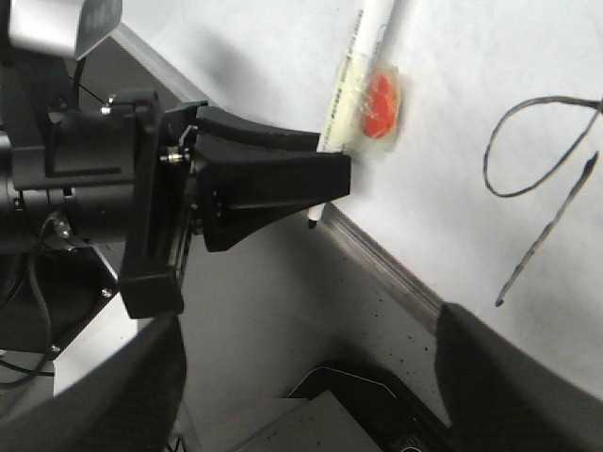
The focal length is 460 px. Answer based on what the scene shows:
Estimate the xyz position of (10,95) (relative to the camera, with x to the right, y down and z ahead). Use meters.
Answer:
(-0.112, -0.046, 0.177)

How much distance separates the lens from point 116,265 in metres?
0.462

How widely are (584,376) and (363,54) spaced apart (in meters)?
0.164

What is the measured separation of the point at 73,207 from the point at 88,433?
5.64 inches

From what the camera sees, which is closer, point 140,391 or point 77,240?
point 140,391

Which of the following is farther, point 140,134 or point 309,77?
point 309,77

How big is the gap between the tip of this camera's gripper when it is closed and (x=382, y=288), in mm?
142

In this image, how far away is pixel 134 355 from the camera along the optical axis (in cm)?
9.1

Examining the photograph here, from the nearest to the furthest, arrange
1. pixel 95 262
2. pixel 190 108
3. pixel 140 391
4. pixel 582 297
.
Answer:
pixel 140 391
pixel 582 297
pixel 190 108
pixel 95 262

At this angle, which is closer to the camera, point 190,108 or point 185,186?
point 185,186

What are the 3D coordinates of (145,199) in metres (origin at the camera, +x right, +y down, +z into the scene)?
(-0.057, -0.006, 0.166)

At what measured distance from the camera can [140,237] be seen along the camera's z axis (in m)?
0.158

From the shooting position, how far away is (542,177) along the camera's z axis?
0.179 meters

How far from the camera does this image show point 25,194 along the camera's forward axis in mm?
190

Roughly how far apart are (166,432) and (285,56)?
0.216 meters

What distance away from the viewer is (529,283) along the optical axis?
195 mm

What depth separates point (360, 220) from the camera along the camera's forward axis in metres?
0.260

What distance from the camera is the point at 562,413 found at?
67 mm

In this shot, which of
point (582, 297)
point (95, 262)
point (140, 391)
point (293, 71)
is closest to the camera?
point (140, 391)

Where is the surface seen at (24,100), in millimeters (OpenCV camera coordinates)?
(-107, -44, 178)

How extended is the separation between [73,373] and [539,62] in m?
0.484

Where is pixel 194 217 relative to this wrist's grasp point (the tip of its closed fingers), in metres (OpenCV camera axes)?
(-0.048, -0.031, 0.080)

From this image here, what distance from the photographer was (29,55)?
0.180 meters

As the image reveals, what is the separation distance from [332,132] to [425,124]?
0.141 feet

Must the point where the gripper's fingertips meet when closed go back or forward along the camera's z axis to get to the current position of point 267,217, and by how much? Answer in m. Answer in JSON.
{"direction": "forward", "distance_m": 0.097}

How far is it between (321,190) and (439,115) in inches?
2.44

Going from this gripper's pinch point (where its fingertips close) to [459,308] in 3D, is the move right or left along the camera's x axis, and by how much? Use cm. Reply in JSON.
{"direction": "right", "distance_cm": 3.5}
